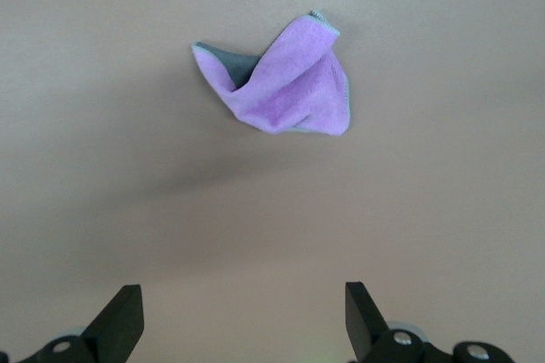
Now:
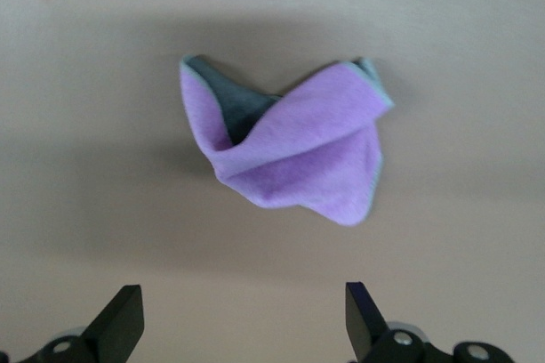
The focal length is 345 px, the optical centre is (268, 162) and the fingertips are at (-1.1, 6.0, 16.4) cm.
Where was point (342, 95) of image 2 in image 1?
[305, 36]
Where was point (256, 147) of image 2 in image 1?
[258, 82]
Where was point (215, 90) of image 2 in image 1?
[220, 58]
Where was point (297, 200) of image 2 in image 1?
[296, 120]
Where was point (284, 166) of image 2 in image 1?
[279, 100]
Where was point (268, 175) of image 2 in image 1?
[270, 109]
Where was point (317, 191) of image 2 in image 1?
[308, 109]
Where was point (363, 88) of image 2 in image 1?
[316, 27]
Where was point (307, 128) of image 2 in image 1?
[287, 63]
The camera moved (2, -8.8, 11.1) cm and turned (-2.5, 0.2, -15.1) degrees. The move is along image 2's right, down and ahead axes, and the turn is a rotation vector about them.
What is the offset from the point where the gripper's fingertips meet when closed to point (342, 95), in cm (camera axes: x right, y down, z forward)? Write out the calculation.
Match in image 1: (305, 36)
Lens distortion: small
With the camera's turn undone = (305, 36) rotated by (2.5, -0.2, 15.1) degrees = (338, 33)
Shift in y = 33 - 95 = -62 px
Pixels from centre = 33 - 162 = -129 px
Depth = (focal length · move down - pixels from centre · move ahead) / shift = (345 · (-8.8) - (-129) · 11.1) / (-62) = (-3036 - (-1431.9)) / (-62) = -1604.1 / (-62) = 25.9 cm
Right of the camera = (x - centre x) · depth / focal length = (342 - 268) · 25.9 / 345 = 5.6 cm
Down from the camera = (y - centre y) · depth / focal length = (95 - 162) · 25.9 / 345 = -5.0 cm
Offset = (right, down, depth) - fingertips = (5.6, -5.0, 25.9) - (-1.1, 6.0, 16.4) = (6.7, -11.0, 9.5) cm
Is that point where the fingertips would close? no
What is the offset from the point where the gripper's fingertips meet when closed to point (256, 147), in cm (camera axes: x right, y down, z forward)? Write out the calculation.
Match in image 1: (258, 82)
Lens distortion: small
With the camera's turn undone = (258, 82) rotated by (2.5, -0.2, 15.1) degrees = (280, 66)
Shift in y = 66 - 147 = -81 px
Pixels from centre = 66 - 162 = -96 px
Depth = (focal length · move down - pixels from centre · move ahead) / shift = (345 · (-8.8) - (-96) · 11.1) / (-81) = (-3036 - (-1065.6)) / (-81) = -1970.4 / (-81) = 24.3 cm
Right of the camera = (x - centre x) · depth / focal length = (256 - 268) · 24.3 / 345 = -0.8 cm
Down from the camera = (y - centre y) · depth / focal length = (147 - 162) · 24.3 / 345 = -1.1 cm
Offset = (right, down, depth) - fingertips = (-0.8, -1.1, 24.3) - (-1.1, 6.0, 16.4) = (0.3, -7.1, 7.9) cm
Is that point where the fingertips would close? no
